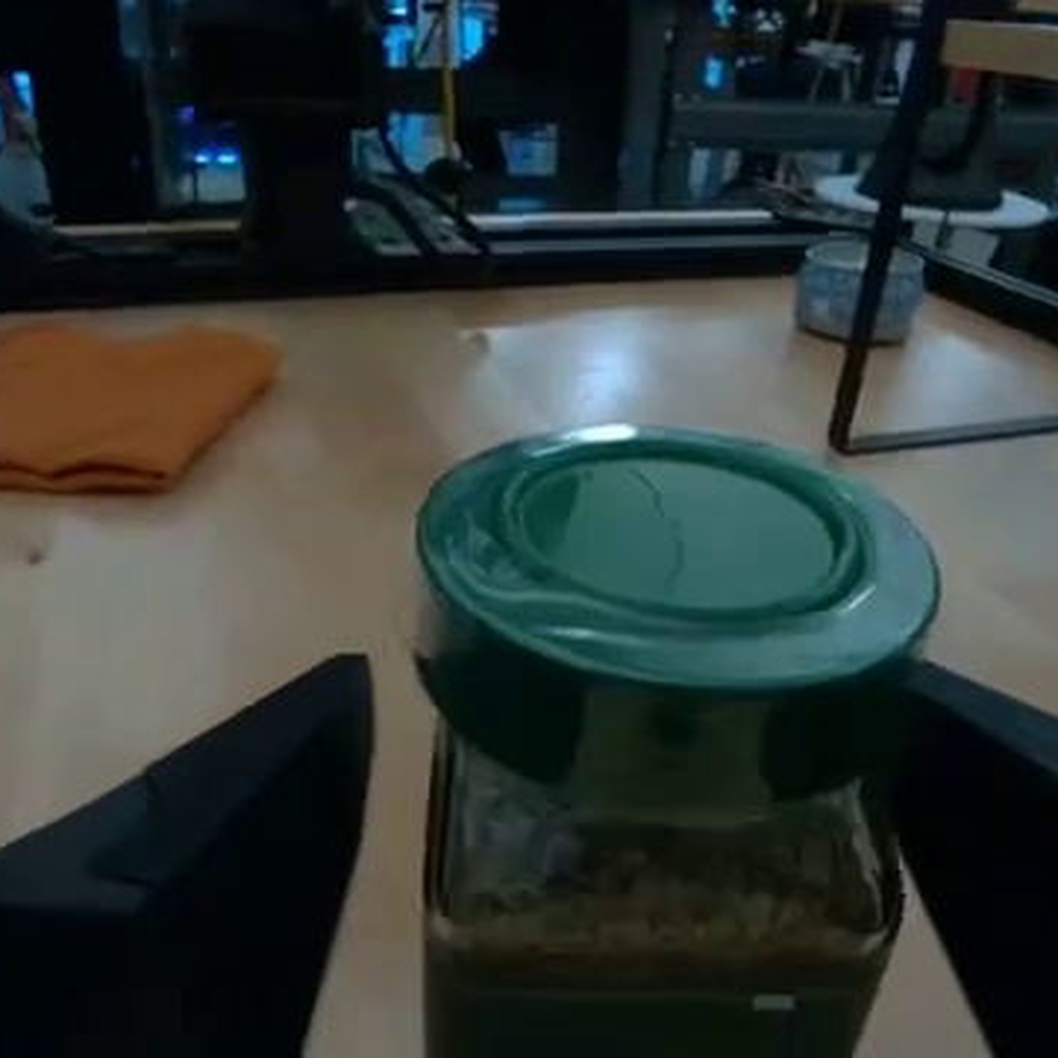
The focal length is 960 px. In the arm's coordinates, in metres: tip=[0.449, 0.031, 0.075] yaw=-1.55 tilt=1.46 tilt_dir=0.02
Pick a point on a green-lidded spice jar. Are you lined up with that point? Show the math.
Green-lidded spice jar: pixel (683, 586)
Spot straight below the gripper: (623, 694)
Gap right in the picture ≈ 0.003 m
Gap up in the picture ≈ -0.014 m (measured parallel to the ground, though from here the point appears above the landing spot)
Picture right, in the arm's axes = (cos(yaw), sin(yaw)) = (cos(-1.55), sin(-1.55)) = (0.021, -1.000)
Picture up, in the arm's axes = (-sin(yaw), cos(yaw)) = (1.000, 0.021)
Move = gap right × picture right + gap up × picture up = 0.003 × (0.021, -1.000) + (-0.014) × (1.000, 0.021) = (-0.014, -0.003) m
New position = tip + move = (0.449, 0.031) + (-0.014, -0.003) = (0.435, 0.028) m
Distance to move = √((-0.014)² + (-0.003)²) = 0.014 m
Lined up (within 0.02 m)? 0.014 < 0.02, so yes
